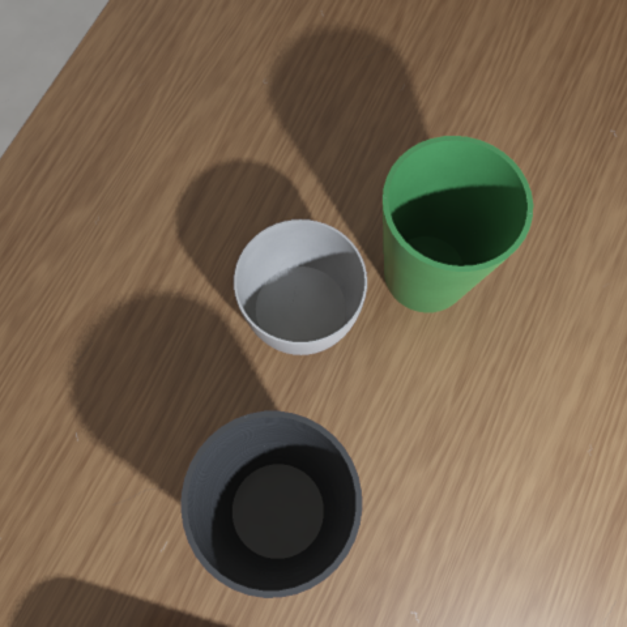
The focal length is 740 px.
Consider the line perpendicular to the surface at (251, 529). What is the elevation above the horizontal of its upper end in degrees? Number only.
90

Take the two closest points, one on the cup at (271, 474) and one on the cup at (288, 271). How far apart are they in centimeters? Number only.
5

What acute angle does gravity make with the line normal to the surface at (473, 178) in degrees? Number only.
83

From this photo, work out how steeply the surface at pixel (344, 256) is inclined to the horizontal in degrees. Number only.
84

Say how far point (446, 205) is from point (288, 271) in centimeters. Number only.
11

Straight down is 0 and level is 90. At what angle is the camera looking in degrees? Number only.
18

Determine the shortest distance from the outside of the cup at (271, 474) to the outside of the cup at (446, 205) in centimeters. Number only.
10

